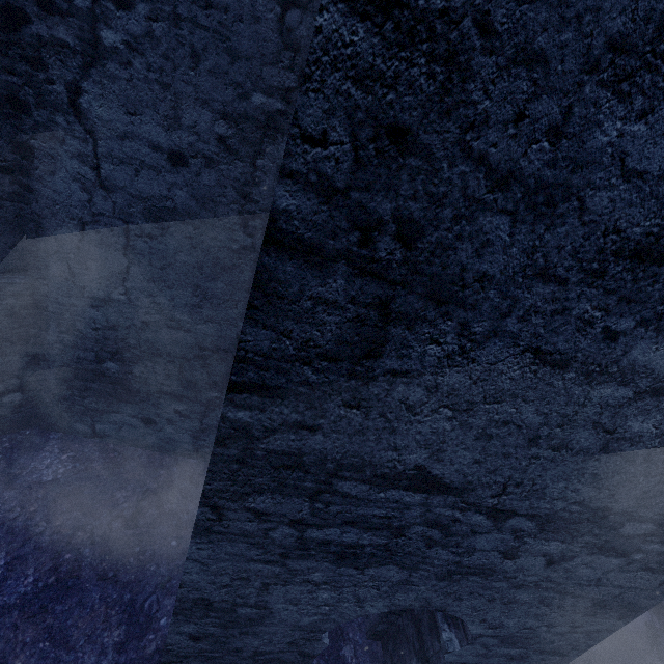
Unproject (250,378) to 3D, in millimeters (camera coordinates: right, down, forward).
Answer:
(-321, 182, 1308)

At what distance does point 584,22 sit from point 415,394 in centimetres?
122

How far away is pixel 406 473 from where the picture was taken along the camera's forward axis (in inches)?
64.2

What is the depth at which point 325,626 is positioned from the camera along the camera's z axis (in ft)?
7.73

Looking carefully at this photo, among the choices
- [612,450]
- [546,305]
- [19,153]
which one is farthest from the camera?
[19,153]

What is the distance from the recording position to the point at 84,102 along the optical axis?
2881 mm

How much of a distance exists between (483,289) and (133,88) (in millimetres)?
3416

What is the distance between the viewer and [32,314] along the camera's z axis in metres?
3.75

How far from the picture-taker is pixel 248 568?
6.38ft

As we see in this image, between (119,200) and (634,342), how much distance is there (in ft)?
13.3

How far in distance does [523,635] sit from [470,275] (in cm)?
317

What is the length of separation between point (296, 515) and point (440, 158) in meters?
1.73

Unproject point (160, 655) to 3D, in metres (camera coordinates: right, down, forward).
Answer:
(-1.61, 3.02, 3.10)

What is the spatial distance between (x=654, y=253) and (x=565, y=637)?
3.26 meters

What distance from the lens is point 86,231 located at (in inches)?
133

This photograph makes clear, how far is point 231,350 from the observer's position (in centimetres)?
410

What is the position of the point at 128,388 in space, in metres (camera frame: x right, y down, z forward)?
(-2.64, 0.73, 4.30)

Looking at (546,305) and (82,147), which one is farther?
(82,147)

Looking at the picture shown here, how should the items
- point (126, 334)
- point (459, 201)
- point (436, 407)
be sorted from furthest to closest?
point (126, 334) > point (436, 407) > point (459, 201)

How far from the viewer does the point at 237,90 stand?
290 cm

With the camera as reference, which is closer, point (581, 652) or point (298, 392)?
point (298, 392)

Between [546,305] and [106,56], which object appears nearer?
[546,305]

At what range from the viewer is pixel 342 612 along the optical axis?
2.28m
